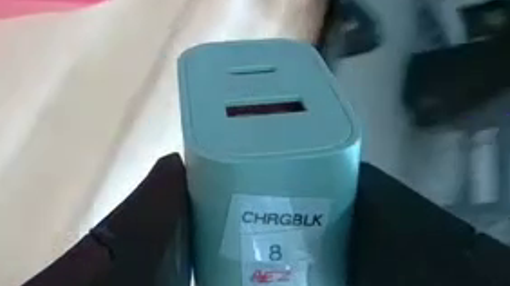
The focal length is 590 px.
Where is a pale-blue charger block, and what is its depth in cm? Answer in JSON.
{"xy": [261, 200], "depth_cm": 8.4}
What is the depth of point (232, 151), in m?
0.083
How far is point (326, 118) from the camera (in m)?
0.089
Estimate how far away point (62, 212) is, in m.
0.273
